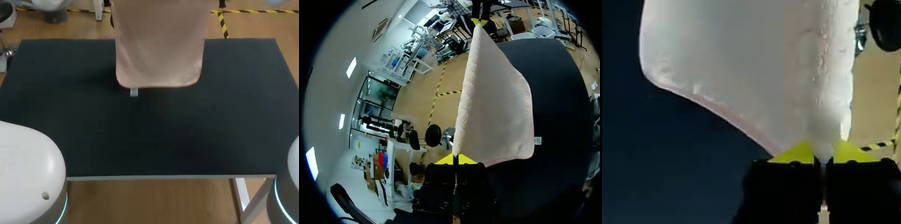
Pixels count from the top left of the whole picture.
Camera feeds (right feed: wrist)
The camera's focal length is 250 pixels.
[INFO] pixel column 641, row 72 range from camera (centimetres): 36.5
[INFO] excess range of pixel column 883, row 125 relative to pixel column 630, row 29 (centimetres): 125.0
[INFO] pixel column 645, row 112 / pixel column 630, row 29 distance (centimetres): 13.0
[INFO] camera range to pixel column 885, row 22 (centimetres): 100.8
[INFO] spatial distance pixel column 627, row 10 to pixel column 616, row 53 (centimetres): 6.8
